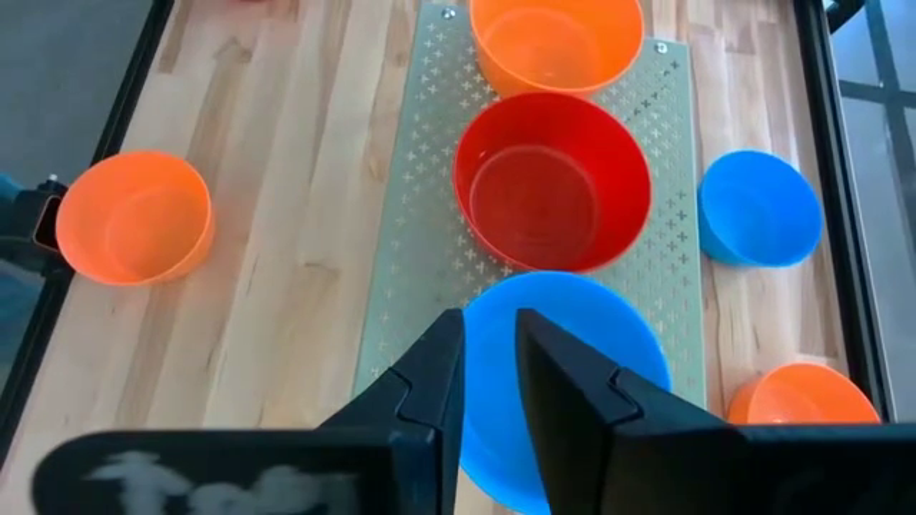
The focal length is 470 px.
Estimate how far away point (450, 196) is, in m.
0.316
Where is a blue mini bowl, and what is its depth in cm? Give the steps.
Position in the image: (762, 222)
Endpoints: (760, 152), (760, 265)
Size in the image = 265 - 152 = 113 px
Actual size ≈ 11.2 cm
Distance = focal length * actual size / size in the image = 470 * 11.2 / 113 = 46.6 cm
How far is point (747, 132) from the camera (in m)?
0.519
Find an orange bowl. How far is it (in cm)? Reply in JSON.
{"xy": [803, 394], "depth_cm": 42.2}
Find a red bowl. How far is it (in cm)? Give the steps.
Position in the image: (551, 183)
Endpoints: (454, 182), (650, 182)
Size in the image = 650 - 454 = 196 px
Actual size ≈ 11.9 cm
Distance = focal length * actual size / size in the image = 470 * 11.9 / 196 = 28.5 cm
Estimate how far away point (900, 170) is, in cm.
158.7
